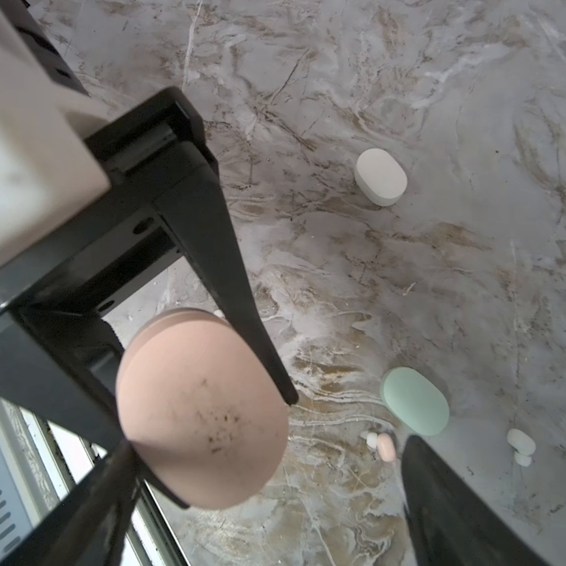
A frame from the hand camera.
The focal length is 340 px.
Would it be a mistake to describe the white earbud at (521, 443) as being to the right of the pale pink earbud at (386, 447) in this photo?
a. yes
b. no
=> b
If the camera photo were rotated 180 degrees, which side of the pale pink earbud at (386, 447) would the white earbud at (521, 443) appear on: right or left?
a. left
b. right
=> a
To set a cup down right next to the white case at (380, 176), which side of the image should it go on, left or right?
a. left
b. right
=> b
